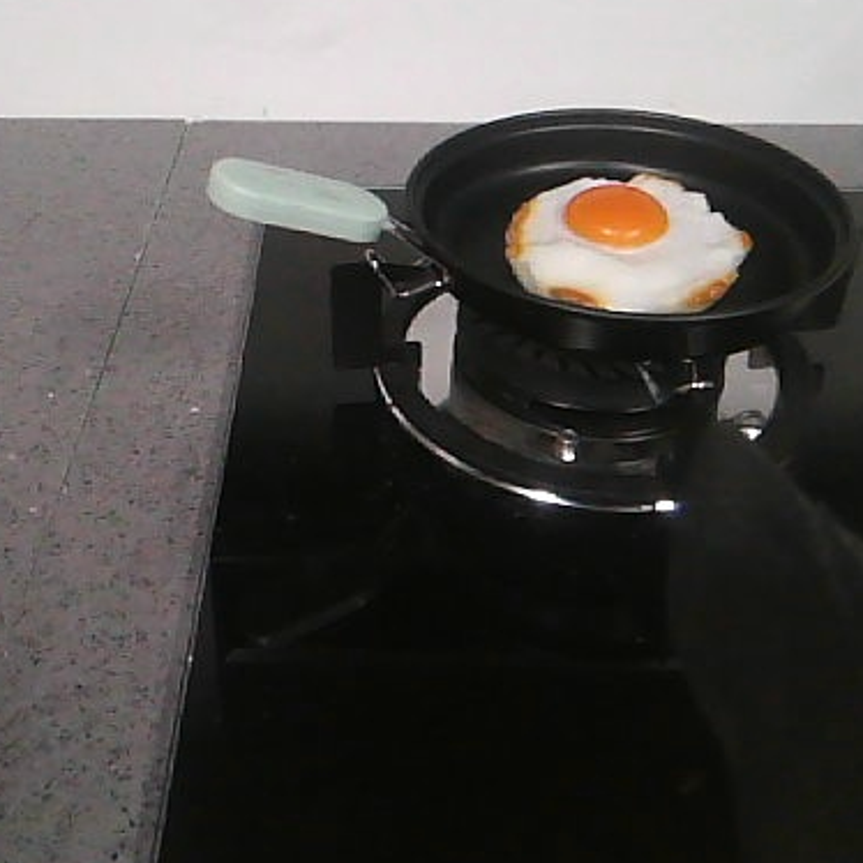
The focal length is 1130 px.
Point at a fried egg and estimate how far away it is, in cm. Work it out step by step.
Location: (638, 243)
Edge pixels: (506, 243), (751, 243)
Span in pixels = 751 − 506 = 245 px
Physical span ≈ 9.3 cm
Depth = focal length × physical span / span in pixels = 1130 × 9.3 / 245 = 42.9 cm
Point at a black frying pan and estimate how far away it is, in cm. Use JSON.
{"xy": [467, 185], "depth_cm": 48.5}
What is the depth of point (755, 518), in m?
0.094
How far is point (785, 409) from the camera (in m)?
0.448
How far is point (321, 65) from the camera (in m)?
0.697
